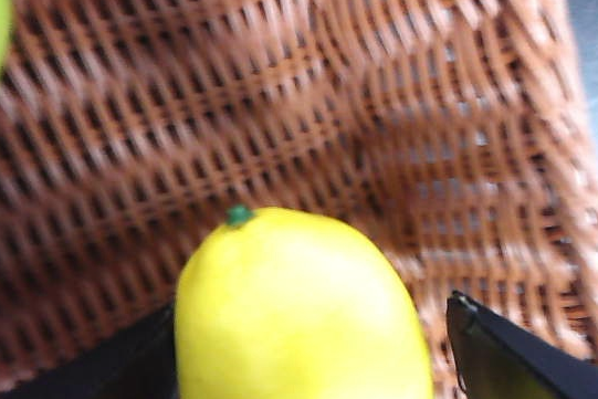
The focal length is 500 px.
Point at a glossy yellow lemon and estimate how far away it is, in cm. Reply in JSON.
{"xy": [302, 352], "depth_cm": 9.9}
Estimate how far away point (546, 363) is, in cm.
9.3
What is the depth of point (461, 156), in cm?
13.1
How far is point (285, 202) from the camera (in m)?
0.148
